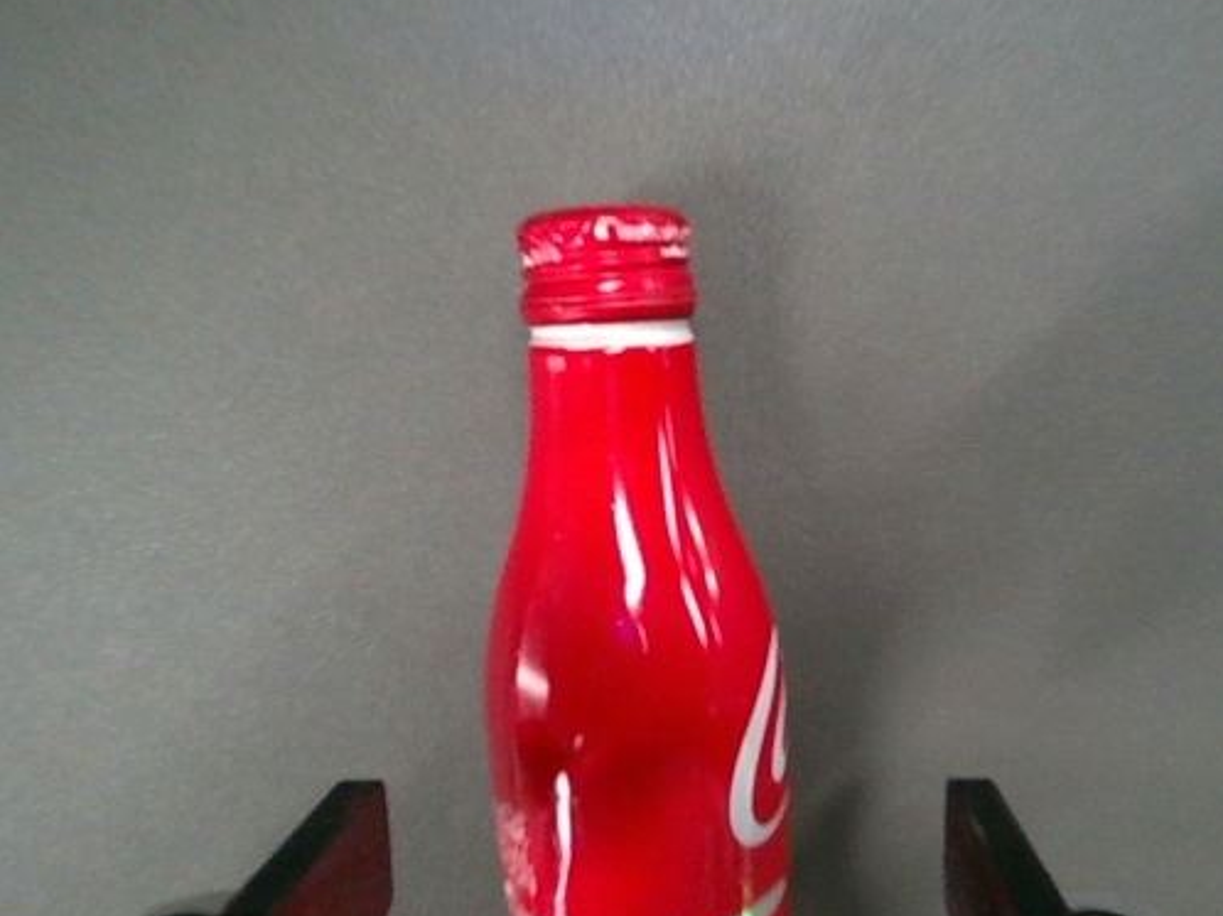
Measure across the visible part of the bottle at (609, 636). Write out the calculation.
Real span ≈ 4.5 cm
Opposite edges: (489, 640), (774, 631)
Span in the image = √((774 - 489)² + (640 - 631)²) = 285 px
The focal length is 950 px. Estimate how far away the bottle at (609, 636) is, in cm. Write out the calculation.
Distance = focal length × real span / span in the image = 950 × 4.5 / 285 = 15.0 cm
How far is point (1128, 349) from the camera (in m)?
0.182
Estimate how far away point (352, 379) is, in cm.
17.9
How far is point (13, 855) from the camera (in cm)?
19.1
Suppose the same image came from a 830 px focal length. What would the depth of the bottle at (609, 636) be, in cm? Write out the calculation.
Distance = focal length × real span / span in the image = 830 × 4.5 / 285 = 13.1 cm
